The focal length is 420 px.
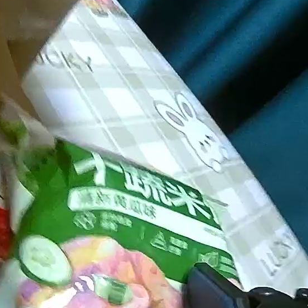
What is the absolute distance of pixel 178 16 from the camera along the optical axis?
2.026 ft

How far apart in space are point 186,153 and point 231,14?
0.305 metres

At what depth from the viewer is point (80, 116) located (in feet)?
1.001

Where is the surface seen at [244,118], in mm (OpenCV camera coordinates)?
(132, -51, 590)

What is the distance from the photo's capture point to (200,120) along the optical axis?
1.422 ft

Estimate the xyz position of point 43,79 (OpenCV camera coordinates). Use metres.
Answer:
(-0.083, -0.057, 0.305)

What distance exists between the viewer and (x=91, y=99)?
328mm

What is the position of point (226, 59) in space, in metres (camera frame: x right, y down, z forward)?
(0.109, -0.138, 0.591)

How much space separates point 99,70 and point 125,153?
9.6 centimetres

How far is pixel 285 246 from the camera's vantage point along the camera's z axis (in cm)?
42.1

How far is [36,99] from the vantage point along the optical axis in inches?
11.14

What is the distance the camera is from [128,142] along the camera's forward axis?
12.69 inches

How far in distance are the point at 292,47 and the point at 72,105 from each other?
0.364 metres

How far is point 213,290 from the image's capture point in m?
0.121

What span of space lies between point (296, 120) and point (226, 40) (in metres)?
0.162

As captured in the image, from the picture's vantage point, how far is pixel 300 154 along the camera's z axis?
51.9cm
